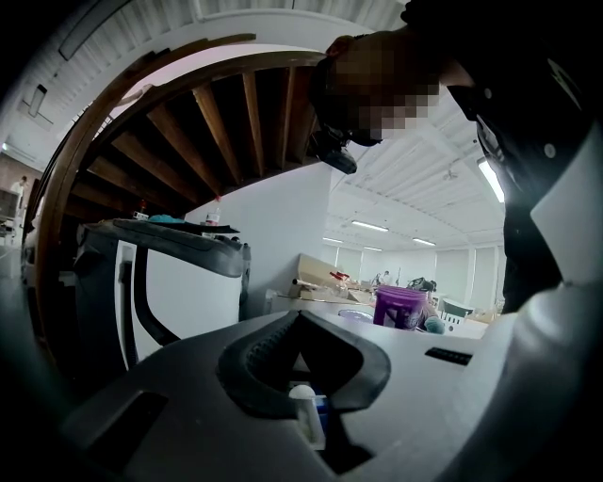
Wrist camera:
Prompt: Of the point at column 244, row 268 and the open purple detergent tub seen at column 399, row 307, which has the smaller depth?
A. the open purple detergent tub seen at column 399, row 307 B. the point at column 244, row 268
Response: A.

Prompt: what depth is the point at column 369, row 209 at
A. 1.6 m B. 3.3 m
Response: B.

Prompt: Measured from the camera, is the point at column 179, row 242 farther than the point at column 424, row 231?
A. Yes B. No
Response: B.

